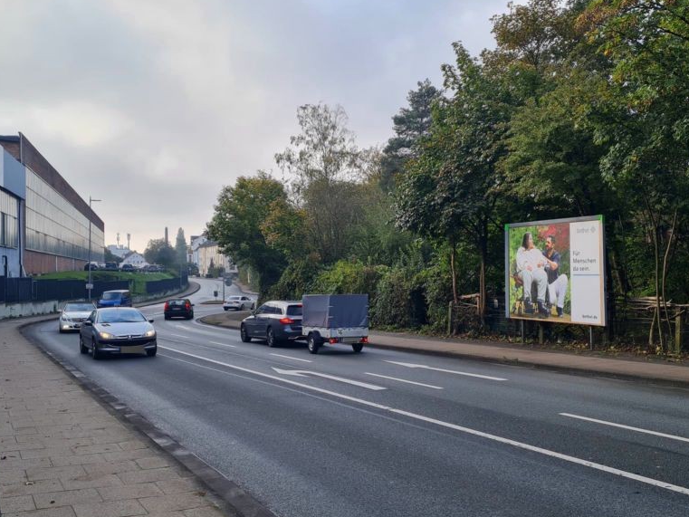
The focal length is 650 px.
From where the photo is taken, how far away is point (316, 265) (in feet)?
132

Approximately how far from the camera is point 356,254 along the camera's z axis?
128 feet

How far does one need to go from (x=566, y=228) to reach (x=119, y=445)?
14.1m

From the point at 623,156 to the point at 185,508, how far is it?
44.0 feet

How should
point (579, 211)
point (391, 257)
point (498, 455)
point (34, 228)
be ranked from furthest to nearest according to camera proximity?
point (34, 228) > point (391, 257) > point (579, 211) > point (498, 455)

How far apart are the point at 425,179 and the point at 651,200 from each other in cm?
829

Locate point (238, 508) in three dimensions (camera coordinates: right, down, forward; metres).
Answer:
(-0.89, 2.09, 5.42)

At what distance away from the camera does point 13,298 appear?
4183 centimetres

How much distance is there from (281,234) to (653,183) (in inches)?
1099

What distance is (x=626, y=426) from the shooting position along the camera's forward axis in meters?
8.81

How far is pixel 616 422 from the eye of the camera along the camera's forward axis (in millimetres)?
9051

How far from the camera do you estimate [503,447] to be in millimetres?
7633

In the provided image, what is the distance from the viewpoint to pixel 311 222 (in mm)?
40641

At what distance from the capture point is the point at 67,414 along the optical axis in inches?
373

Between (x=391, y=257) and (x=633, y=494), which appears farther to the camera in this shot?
(x=391, y=257)

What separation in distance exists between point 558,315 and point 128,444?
45.9 feet

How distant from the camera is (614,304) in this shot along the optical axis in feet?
61.1

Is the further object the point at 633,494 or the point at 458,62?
the point at 458,62

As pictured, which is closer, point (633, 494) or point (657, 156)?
point (633, 494)

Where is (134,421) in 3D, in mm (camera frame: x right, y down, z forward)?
(-2953, 2291, 9090)

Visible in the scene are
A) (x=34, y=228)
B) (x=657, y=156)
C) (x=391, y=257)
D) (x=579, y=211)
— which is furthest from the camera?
(x=34, y=228)

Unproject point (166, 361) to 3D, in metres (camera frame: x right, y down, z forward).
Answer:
(-4.83, 2.80, 17.54)

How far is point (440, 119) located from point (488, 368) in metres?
11.7
